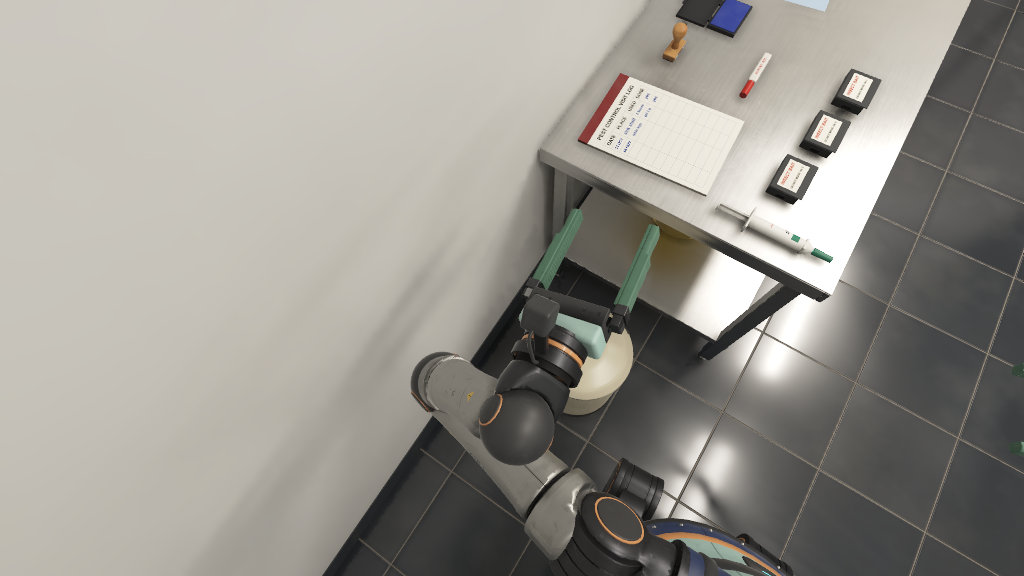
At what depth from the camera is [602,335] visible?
461 mm

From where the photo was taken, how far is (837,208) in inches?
39.34

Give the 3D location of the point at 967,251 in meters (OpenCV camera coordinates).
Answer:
(1.541, -0.124, 1.682)

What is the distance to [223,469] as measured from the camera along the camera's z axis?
26.94 inches

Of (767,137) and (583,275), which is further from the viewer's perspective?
(583,275)

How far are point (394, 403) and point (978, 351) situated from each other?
1786 millimetres

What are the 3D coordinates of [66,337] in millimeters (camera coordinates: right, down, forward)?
(-357, 40, 398)

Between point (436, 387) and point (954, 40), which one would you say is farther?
point (954, 40)

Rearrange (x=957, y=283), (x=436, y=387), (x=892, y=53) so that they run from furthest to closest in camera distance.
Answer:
(x=957, y=283), (x=892, y=53), (x=436, y=387)

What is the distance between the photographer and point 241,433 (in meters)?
0.677

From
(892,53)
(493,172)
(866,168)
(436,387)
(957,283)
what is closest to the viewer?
(436,387)

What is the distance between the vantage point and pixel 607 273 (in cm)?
151.5

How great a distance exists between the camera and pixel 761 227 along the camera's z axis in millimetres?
971

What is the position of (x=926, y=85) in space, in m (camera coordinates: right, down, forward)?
(0.913, -0.446, 1.094)

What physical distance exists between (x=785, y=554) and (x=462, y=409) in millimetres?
1366

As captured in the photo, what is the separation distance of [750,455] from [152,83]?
1629 millimetres

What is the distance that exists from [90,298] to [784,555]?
1657 millimetres

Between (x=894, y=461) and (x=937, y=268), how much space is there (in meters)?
0.681

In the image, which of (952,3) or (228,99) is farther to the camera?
(952,3)

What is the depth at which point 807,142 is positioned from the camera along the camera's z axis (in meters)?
1.035

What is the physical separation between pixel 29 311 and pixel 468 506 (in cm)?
130.8

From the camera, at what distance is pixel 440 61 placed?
24.99 inches

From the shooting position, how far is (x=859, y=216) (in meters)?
0.990
